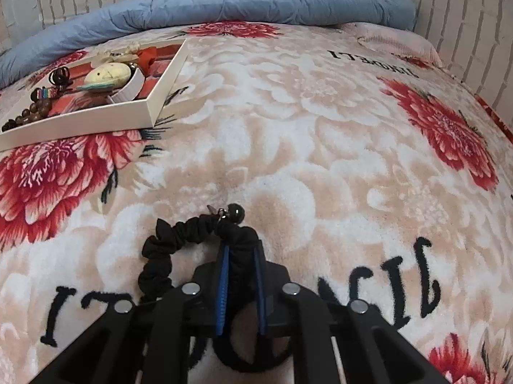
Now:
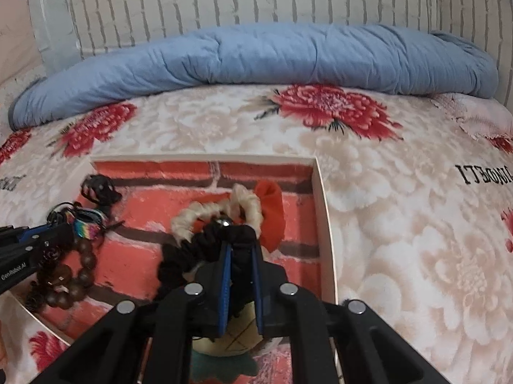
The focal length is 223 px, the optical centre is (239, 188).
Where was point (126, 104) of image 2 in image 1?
[80, 51]
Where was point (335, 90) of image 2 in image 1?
[238, 23]
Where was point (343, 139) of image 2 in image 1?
[219, 37]
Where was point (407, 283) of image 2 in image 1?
[233, 77]
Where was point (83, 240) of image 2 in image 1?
[46, 98]
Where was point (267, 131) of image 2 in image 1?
hidden
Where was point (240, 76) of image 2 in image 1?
[164, 20]
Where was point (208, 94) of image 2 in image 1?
[140, 35]
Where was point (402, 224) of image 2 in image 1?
[241, 60]
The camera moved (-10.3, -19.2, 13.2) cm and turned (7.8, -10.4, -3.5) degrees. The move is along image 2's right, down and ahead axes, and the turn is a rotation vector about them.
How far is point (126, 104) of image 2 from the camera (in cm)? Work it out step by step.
Same point in image 1: (80, 51)
Lens distortion: too large to triangulate
Estimated depth: about 52.9 cm
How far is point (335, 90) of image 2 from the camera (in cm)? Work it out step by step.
Same point in image 1: (238, 23)
Lens distortion: too large to triangulate
Estimated depth: about 47.2 cm
